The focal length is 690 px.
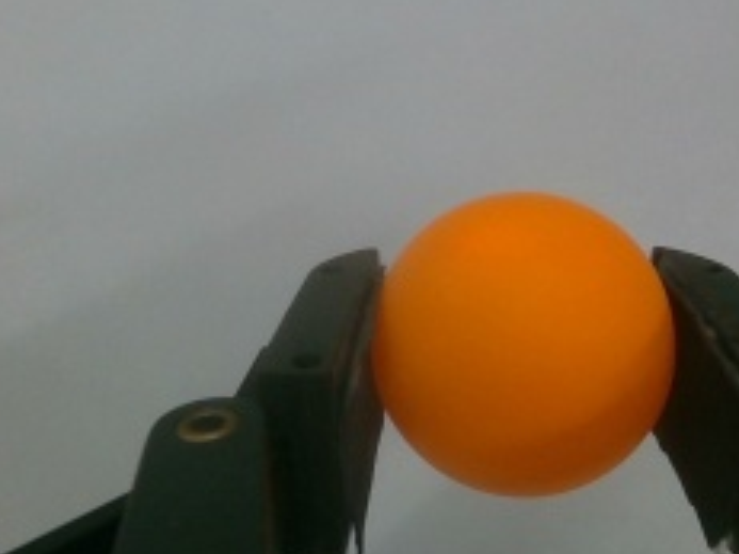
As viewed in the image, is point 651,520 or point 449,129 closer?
point 651,520

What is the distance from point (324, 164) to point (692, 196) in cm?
13.3

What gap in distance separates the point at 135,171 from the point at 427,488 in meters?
0.127

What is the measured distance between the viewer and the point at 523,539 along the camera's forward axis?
0.175 m

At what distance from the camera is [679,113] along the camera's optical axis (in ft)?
0.859

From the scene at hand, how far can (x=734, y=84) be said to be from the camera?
0.901 feet

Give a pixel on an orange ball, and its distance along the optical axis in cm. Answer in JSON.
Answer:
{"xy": [523, 341], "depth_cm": 7.1}

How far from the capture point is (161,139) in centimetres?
22.4

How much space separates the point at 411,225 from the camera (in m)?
0.220

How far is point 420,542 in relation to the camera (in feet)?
0.567

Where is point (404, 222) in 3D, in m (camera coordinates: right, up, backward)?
(0.012, 0.017, -0.220)

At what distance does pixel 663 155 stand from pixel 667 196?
0.020m

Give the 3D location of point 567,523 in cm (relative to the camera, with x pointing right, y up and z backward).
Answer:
(5.2, -6.5, -17.9)

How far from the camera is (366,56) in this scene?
25.4 centimetres

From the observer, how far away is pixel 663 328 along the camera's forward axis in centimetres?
7.8

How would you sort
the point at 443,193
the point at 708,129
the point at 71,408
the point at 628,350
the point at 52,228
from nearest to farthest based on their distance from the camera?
the point at 628,350 < the point at 71,408 < the point at 52,228 < the point at 443,193 < the point at 708,129

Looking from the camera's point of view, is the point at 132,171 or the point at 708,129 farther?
the point at 708,129
